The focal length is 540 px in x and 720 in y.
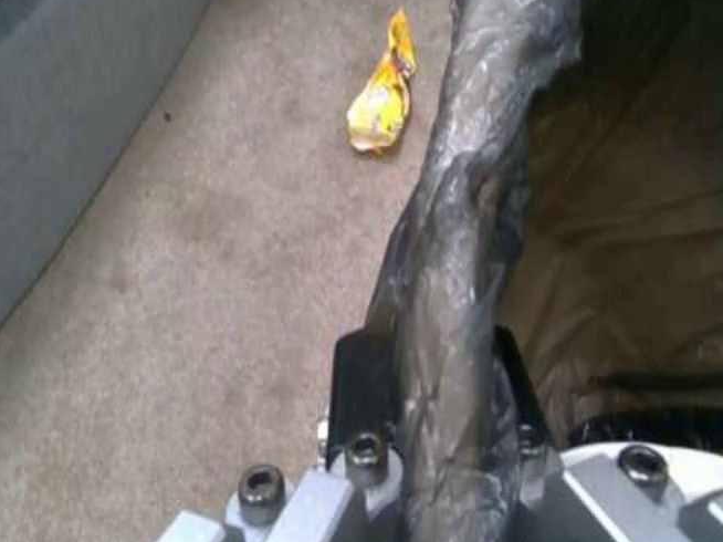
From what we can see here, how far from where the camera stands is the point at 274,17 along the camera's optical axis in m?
0.845

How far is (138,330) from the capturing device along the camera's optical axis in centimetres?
55.8

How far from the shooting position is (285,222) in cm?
63.6

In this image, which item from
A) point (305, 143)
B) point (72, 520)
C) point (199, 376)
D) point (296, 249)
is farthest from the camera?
point (305, 143)

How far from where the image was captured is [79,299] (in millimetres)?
576

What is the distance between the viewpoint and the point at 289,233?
628 mm

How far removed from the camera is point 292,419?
504 mm

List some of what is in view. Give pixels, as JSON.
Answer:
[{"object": "dark bag", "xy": [458, 262]}]

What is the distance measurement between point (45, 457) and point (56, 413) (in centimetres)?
3.5

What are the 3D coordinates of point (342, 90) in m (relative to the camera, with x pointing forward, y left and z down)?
(0.764, 0.027, -0.189)

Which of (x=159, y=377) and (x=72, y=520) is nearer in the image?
(x=72, y=520)

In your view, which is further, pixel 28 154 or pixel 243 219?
pixel 243 219

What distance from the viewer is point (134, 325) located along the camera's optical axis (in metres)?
0.561

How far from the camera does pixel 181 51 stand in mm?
783

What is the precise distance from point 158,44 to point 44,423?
394 millimetres

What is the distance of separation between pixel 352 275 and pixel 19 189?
0.337 m

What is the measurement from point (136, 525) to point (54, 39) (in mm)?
363

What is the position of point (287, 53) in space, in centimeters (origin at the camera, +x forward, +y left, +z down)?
(80.2, 10.8, -23.8)
